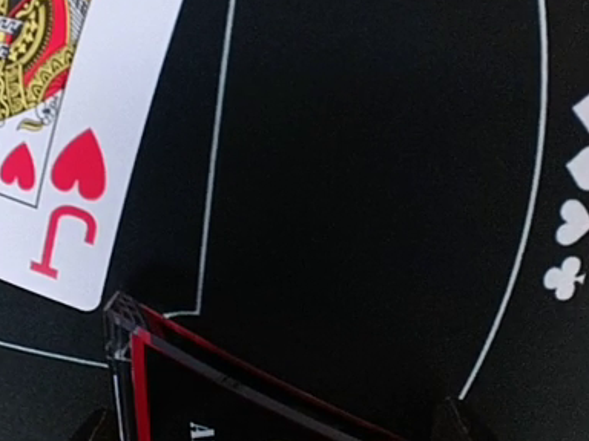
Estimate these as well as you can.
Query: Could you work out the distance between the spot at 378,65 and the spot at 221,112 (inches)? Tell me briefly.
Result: Approximately 1.1 inches.
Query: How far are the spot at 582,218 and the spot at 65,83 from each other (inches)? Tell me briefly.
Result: roughly 3.9 inches
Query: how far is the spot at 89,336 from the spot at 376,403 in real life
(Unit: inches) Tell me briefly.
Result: Estimated: 2.2 inches.
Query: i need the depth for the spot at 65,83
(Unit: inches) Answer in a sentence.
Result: It's about 3.3 inches away.
